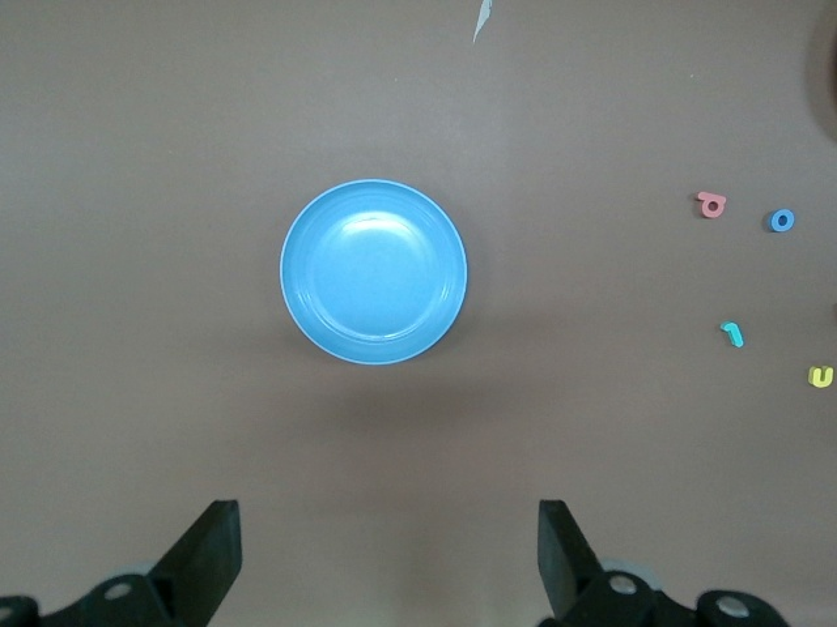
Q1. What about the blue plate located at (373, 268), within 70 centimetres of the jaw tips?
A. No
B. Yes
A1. B.

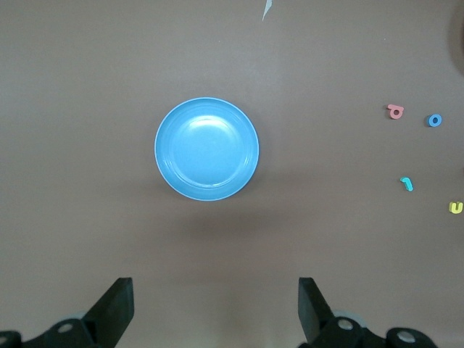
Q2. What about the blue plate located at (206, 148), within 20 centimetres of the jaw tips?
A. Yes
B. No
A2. B.

